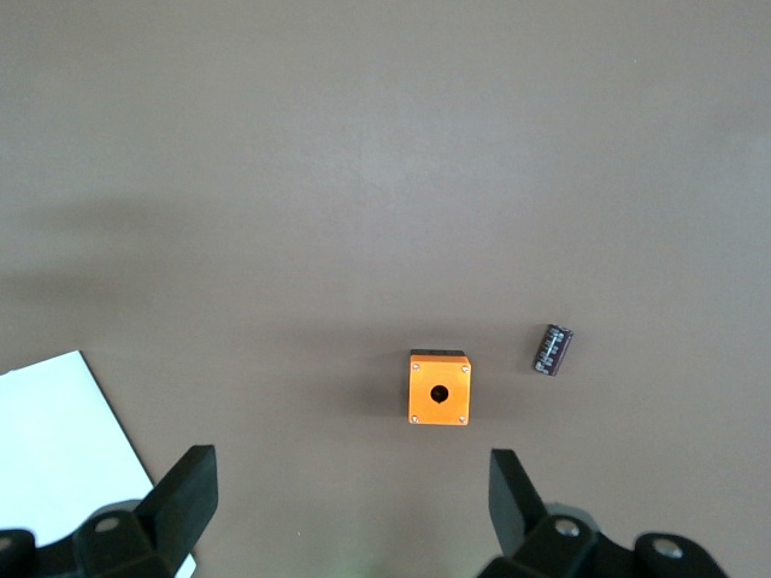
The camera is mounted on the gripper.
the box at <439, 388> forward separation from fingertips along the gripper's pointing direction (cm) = 39.2
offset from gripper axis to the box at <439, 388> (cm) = right by 7.6 and down by 10.5
